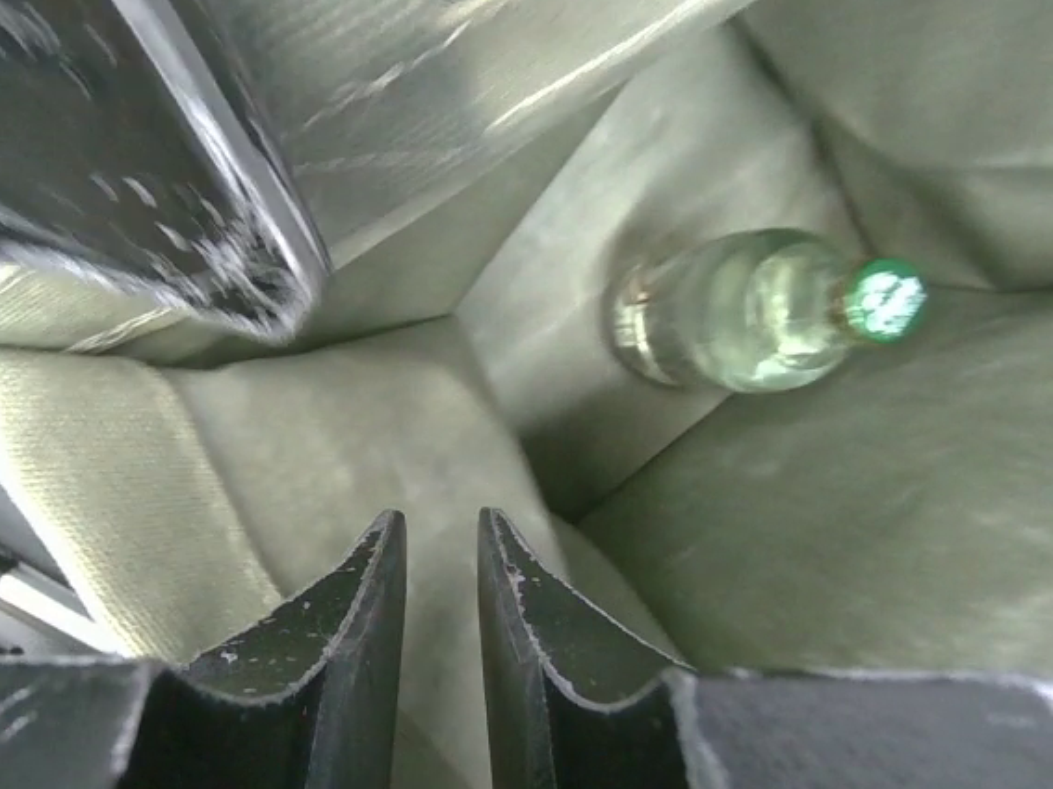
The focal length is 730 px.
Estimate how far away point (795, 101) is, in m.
0.364
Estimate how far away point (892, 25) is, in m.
0.241
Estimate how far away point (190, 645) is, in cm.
12.3
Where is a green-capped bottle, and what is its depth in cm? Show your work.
Location: (762, 309)
Endpoints: (755, 232), (781, 388)
Apparent size = √((781 - 755)² + (388 - 232)²) = 158 px
Real size ≈ 6.3 cm
Distance from the camera = focal length × real size / apparent size = 730 × 6.3 / 158 = 29.1 cm
